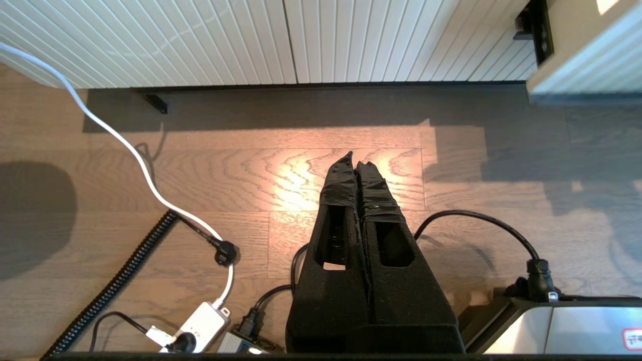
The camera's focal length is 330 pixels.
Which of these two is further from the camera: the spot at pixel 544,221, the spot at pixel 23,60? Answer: the spot at pixel 544,221
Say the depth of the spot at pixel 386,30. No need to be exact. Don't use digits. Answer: forty-four centimetres
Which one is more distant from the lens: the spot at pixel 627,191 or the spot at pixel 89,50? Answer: the spot at pixel 627,191
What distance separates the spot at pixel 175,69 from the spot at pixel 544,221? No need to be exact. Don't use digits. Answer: seventy-three centimetres
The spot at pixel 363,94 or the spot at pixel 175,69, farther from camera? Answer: the spot at pixel 363,94
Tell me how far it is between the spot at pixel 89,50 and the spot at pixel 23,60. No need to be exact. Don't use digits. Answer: eleven centimetres
